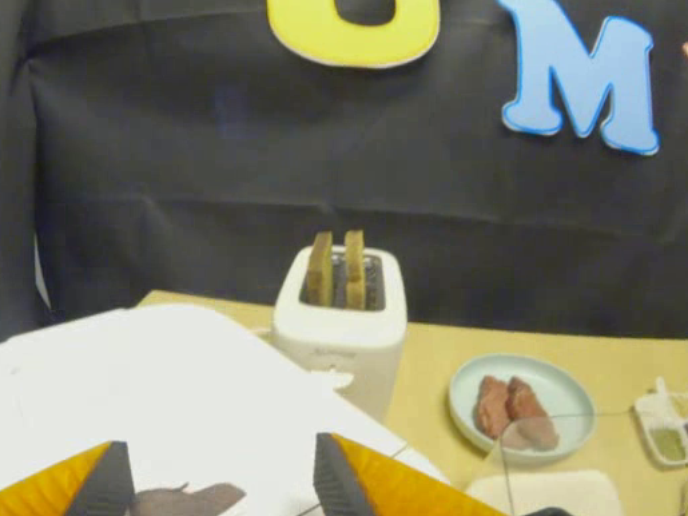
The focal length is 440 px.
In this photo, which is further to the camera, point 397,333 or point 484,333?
point 484,333

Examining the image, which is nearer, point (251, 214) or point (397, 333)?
point (397, 333)

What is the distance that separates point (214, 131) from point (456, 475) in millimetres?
703

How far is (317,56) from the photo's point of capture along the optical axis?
2.134ft

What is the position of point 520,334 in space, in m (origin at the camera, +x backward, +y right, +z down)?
(-0.745, 0.340, 0.155)

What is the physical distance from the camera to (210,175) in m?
0.727

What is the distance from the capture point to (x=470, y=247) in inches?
30.11

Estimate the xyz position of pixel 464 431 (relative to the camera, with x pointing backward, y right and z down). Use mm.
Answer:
(-489, 167, 240)

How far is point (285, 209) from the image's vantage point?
2.465ft

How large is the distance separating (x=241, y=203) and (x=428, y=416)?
51.0 cm

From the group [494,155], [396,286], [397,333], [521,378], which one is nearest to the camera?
[397,333]

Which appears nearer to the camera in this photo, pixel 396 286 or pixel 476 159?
pixel 396 286

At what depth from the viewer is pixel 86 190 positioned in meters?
0.734

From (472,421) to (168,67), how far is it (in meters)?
0.807

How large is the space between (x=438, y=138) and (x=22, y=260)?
0.860 metres

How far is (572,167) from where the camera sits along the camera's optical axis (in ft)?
2.251

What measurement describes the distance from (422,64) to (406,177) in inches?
8.81

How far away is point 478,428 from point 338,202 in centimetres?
47.3

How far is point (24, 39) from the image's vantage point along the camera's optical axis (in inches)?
22.82

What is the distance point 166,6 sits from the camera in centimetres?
60.6

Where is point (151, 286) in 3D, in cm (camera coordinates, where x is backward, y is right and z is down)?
(-80.9, -39.3, 6.8)

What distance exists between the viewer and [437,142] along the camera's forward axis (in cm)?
70.1

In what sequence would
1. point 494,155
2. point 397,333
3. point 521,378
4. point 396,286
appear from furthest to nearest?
point 494,155 > point 521,378 > point 396,286 > point 397,333
